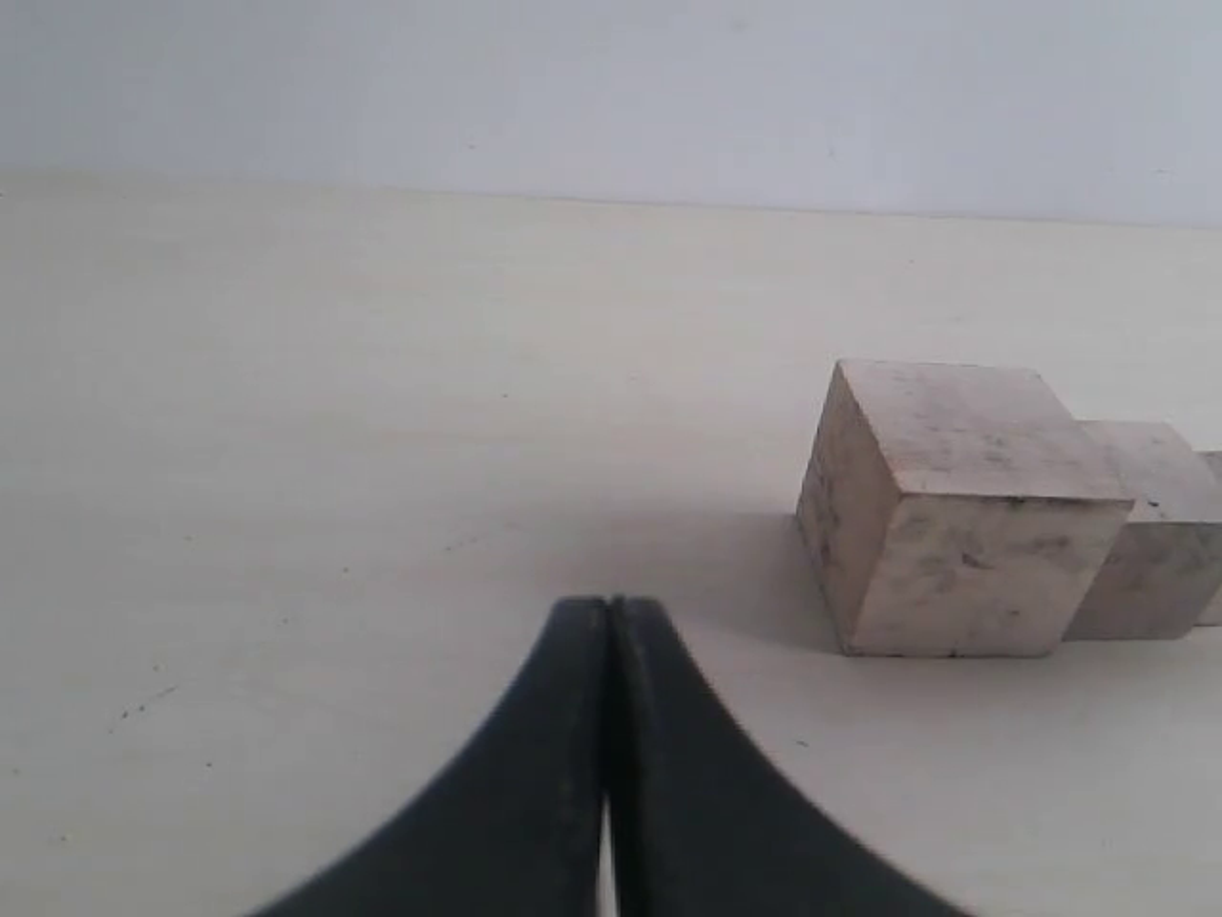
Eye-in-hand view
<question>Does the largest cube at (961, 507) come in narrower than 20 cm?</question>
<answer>Yep</answer>
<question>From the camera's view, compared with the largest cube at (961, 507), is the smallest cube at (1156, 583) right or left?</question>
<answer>right</answer>
